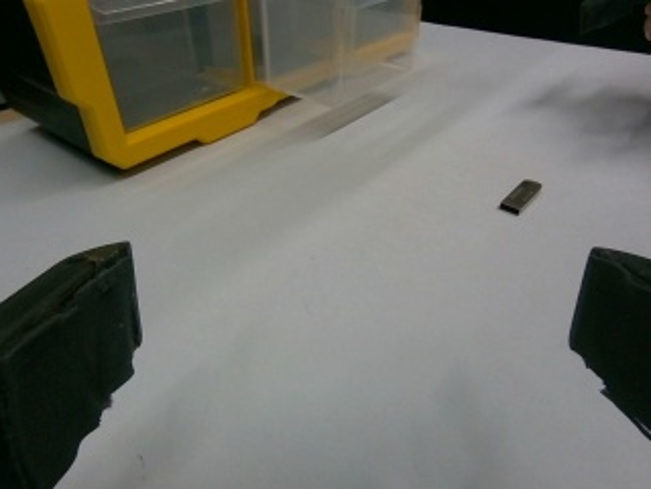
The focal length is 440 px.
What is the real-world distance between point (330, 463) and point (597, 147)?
29.9 cm

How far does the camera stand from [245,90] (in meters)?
0.352

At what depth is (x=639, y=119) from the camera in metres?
0.358

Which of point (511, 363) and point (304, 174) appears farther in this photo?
point (304, 174)

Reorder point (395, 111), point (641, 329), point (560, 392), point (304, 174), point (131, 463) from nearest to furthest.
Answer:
point (641, 329) < point (131, 463) < point (560, 392) < point (304, 174) < point (395, 111)

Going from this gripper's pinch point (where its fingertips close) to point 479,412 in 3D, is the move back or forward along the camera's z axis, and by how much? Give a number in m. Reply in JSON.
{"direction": "forward", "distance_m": 0.047}

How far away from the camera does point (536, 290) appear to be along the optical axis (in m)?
0.209

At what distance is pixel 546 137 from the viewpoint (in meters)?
0.336

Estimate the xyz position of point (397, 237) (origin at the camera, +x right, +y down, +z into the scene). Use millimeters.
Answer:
(39, -4, 241)

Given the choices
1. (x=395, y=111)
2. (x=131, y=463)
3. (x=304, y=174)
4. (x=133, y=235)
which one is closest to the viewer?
(x=131, y=463)

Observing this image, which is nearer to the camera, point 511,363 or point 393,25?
point 511,363

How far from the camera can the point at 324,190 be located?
280mm

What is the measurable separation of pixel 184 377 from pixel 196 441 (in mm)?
28

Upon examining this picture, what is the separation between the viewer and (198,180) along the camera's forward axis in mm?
290

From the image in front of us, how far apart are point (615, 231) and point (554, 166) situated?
7.4 cm

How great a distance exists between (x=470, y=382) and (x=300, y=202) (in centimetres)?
14.5

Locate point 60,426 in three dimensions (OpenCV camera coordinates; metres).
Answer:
(-0.040, 0.027, 0.064)

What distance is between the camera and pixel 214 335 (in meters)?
0.188

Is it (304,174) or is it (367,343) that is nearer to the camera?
(367,343)

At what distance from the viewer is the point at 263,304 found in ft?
0.663

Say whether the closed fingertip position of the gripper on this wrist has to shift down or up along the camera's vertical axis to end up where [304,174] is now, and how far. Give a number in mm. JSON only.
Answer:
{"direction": "up", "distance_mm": 55}

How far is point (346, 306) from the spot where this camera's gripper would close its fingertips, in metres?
0.090

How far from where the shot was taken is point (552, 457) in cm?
14.8

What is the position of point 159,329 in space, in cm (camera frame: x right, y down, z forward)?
(-7.2, 3.7, 19.1)

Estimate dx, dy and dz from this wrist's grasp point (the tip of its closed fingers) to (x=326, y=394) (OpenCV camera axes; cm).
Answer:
(-0.6, 4.9, 5.2)

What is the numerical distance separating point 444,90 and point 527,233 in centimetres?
22.0

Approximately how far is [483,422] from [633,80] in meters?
0.426
